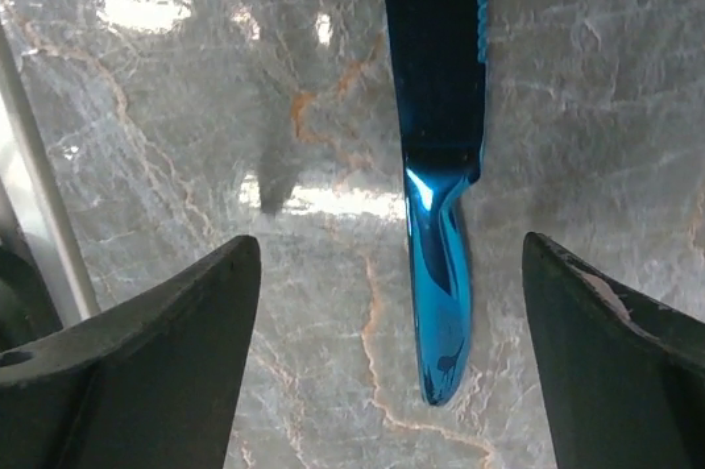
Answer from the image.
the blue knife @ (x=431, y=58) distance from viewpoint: 12.2 centimeters.
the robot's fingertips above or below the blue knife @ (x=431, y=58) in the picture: Below.
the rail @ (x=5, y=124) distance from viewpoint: 14.1 centimeters.
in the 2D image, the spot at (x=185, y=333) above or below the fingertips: Below.
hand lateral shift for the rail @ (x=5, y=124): 9.5 centimeters left.
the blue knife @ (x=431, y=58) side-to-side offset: 1.0 centimeters right.
